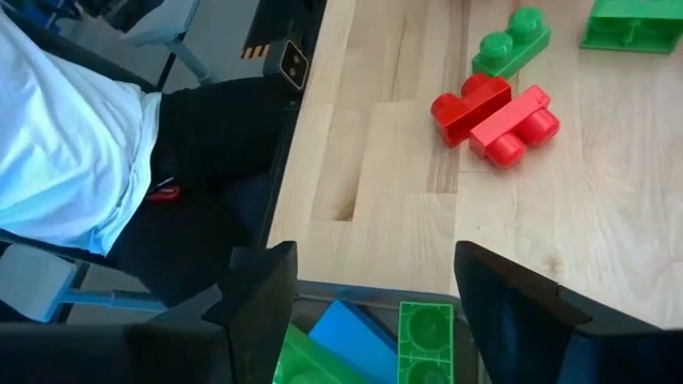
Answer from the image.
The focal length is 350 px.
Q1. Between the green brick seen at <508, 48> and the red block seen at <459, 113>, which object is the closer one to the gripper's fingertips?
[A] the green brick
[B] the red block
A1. [B] the red block

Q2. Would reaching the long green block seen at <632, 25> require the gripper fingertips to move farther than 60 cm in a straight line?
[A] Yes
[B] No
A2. [B] No

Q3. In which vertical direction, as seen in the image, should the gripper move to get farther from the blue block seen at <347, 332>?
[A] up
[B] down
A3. [A] up

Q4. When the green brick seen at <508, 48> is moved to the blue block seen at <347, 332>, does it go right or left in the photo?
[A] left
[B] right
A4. [A] left

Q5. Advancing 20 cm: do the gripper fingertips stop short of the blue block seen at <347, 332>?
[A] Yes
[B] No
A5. [B] No

